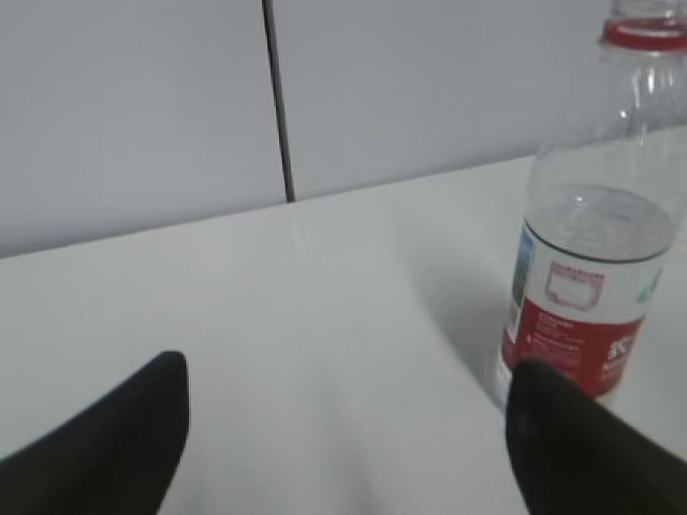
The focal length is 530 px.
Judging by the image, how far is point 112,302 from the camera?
0.405m

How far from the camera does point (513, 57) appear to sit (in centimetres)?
51.6

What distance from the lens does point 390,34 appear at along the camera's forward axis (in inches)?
18.37

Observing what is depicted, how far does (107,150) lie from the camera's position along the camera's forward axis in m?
0.459

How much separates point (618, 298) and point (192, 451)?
8.97 inches

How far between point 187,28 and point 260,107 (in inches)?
3.38

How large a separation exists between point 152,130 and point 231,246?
4.72 inches

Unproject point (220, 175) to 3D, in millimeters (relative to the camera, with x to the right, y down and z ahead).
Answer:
(-116, -60, 496)

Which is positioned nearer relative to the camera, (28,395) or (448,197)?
(28,395)

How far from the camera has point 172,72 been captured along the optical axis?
43.5cm

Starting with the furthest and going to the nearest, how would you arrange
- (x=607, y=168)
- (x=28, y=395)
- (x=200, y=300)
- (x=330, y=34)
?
(x=330, y=34)
(x=200, y=300)
(x=28, y=395)
(x=607, y=168)

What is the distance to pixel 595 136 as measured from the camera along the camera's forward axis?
211 mm

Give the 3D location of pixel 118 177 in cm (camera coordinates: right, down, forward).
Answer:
(-20.1, -5.5, 47.4)

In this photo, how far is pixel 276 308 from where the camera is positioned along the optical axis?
1.270 feet

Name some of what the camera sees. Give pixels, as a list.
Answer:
- Nongfu Spring mineral water bottle (596, 247)

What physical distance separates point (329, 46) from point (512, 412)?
1.306 feet

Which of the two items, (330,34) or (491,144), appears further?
(491,144)

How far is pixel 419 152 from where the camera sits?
54.5cm
